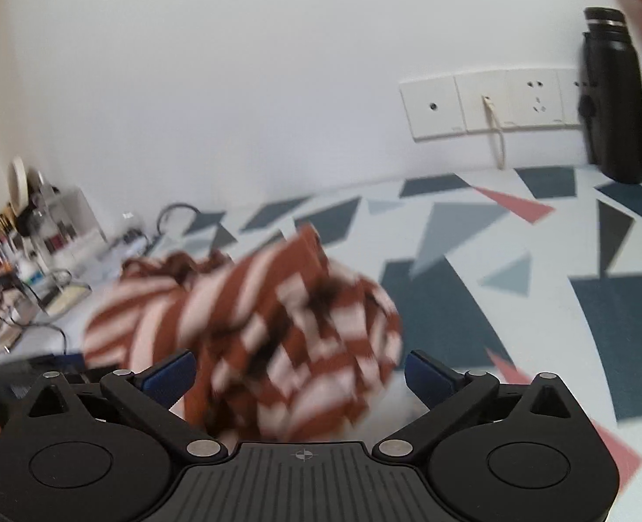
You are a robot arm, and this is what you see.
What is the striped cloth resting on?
A surface with a geometric pattern.
What depth does the camera see the table near x=491, y=241 at? Spell it out.
thirty centimetres
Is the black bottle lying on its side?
No, it's upright.
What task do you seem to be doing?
You seem to be handling a crumpled striped cloth, perhaps to pick it up or fold it.
